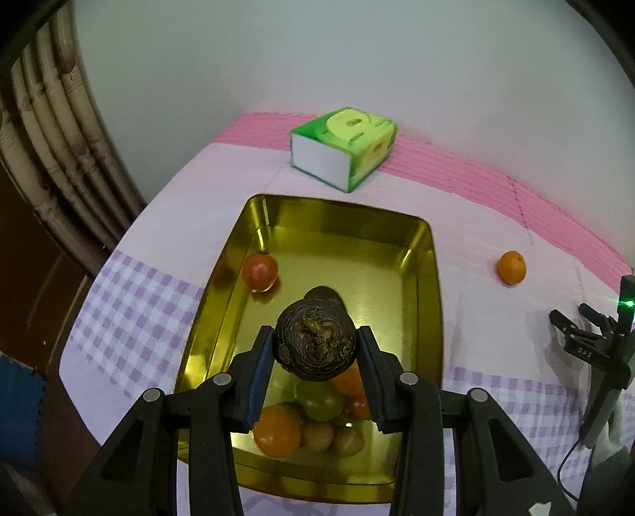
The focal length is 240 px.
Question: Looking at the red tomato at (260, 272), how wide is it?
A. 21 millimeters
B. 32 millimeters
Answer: B. 32 millimeters

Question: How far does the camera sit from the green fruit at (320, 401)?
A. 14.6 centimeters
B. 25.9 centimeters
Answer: A. 14.6 centimeters

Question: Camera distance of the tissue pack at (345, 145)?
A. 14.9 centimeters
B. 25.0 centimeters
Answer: B. 25.0 centimeters

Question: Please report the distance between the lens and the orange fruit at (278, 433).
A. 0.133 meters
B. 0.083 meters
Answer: A. 0.133 meters

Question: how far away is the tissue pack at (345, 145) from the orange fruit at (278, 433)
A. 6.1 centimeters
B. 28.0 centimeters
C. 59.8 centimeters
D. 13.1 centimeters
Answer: B. 28.0 centimeters

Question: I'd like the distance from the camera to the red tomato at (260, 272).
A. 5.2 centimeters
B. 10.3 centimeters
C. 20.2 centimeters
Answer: C. 20.2 centimeters

